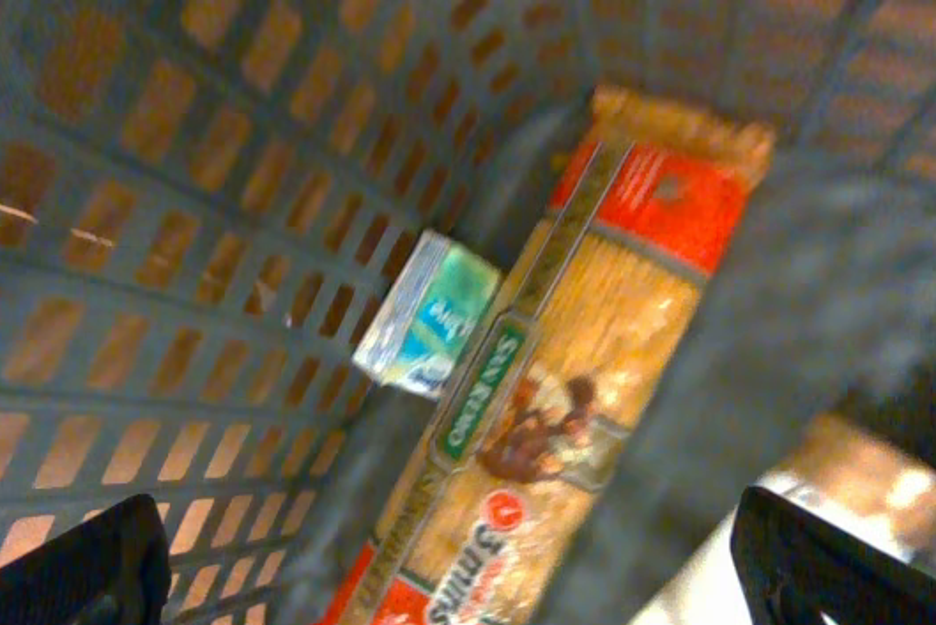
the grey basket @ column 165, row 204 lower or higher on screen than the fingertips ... higher
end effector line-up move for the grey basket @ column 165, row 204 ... 8.9 cm left, 2.6 cm up
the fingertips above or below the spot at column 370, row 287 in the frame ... below
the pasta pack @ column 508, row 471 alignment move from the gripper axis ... 2.6 cm right, 10.4 cm down
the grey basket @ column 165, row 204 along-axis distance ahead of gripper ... 10.6 cm
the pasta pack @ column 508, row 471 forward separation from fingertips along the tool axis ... 13.2 cm
